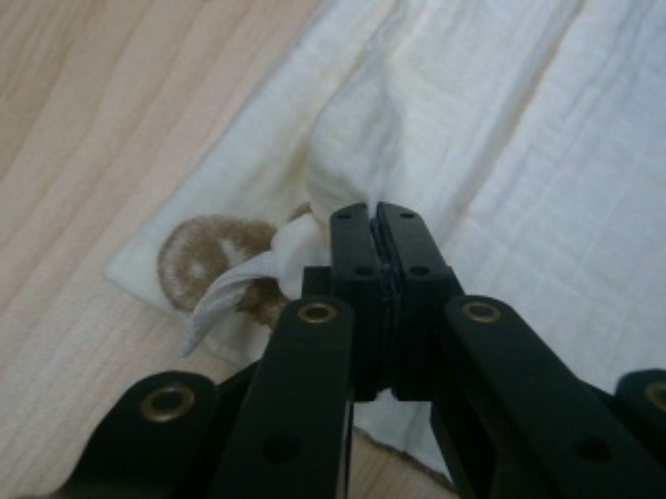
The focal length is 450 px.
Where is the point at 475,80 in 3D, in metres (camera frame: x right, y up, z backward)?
(0.045, 0.053, -0.140)

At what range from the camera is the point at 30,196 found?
5.09 inches

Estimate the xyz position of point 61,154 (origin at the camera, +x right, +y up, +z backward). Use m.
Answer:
(-0.080, 0.028, -0.133)

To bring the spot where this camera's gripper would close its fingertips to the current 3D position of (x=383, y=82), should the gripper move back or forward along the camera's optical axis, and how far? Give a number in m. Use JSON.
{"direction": "forward", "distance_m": 0.022}

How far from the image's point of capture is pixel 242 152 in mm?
133

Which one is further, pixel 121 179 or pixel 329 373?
pixel 121 179

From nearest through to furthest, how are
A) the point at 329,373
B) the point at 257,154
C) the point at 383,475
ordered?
the point at 329,373
the point at 383,475
the point at 257,154

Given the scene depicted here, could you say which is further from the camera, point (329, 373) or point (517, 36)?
point (517, 36)

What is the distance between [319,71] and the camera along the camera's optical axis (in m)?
0.141

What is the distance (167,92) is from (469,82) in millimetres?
93

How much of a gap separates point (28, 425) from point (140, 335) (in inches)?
1.34

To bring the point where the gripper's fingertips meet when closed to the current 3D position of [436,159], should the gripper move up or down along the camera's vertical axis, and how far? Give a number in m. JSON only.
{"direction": "up", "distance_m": 0.028}

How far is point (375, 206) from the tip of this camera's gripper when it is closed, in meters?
0.014

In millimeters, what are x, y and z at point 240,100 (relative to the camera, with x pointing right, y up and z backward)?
(-28, 45, -138)

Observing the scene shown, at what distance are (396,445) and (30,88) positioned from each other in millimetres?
149

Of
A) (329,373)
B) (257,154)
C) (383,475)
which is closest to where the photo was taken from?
(329,373)

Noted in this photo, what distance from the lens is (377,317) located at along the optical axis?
0.269ft

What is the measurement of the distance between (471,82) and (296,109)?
5.5 cm

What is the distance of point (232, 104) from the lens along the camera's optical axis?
137 mm

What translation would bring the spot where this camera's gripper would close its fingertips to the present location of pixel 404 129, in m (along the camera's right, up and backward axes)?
(0.009, 0.036, -0.017)

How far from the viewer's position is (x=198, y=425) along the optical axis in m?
0.056

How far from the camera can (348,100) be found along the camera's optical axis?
0.120 m

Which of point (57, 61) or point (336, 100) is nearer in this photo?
point (336, 100)

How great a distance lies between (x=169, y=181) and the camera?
0.131 metres

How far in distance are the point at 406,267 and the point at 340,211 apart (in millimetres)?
31

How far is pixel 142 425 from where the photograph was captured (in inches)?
2.21
